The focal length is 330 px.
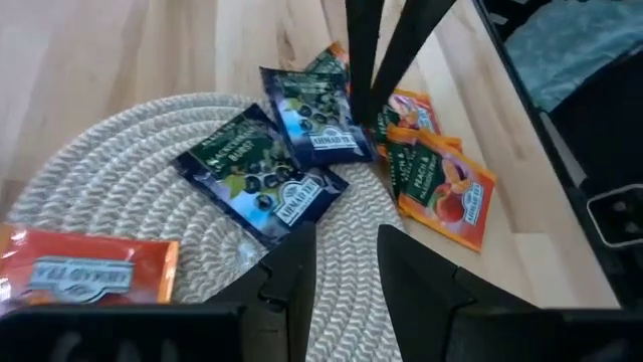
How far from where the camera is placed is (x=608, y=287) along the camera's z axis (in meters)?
0.268

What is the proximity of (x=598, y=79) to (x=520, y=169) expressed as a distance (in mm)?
1966

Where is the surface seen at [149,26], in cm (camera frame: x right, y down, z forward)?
(-10.9, -9.8, 20.2)

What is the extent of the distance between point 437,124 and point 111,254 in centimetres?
24.0

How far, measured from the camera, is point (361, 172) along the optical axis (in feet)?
0.679

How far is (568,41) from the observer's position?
1894 mm

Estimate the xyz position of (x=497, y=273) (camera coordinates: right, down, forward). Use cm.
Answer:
(12.2, 6.3, 22.7)

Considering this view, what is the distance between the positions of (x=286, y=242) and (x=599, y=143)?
2.104 meters

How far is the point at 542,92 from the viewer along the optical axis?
199.9 centimetres

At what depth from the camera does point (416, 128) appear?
0.243m

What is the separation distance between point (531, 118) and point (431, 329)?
350mm

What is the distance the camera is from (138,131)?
16.4cm

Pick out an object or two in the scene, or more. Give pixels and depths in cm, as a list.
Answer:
- wooden counter [120, 50]: 18.6 cm

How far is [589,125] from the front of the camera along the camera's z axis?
5.568ft

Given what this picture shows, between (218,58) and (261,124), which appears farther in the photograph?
(218,58)

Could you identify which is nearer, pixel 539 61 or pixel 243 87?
pixel 243 87

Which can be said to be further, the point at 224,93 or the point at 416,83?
the point at 416,83

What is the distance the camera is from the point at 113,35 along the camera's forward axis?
0.621 ft
